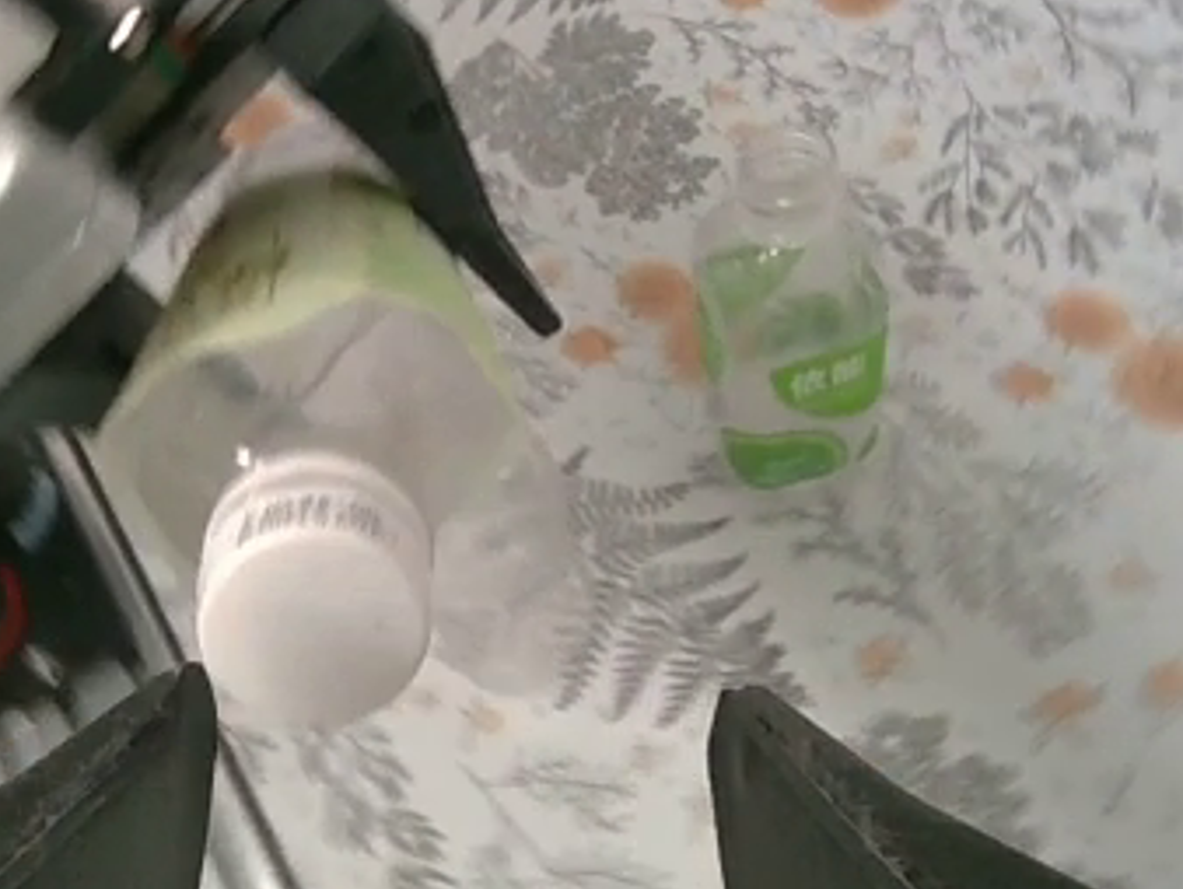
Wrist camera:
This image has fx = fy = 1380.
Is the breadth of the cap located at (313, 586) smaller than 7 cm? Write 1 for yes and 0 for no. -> 1
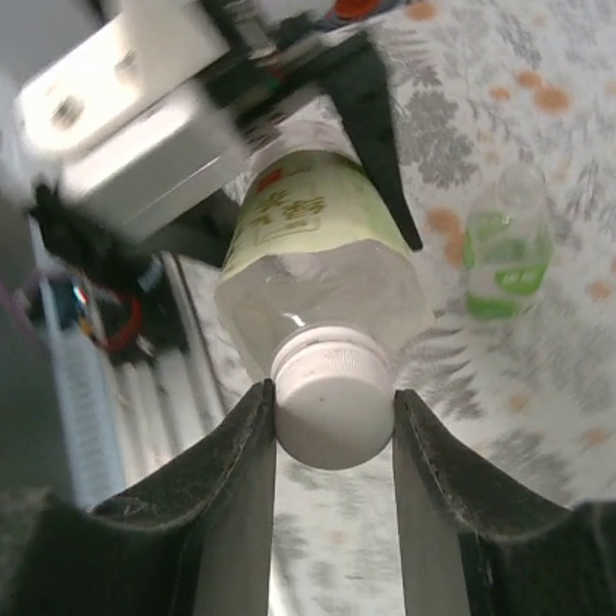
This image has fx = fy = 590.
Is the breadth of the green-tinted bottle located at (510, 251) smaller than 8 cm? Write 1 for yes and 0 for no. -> 1
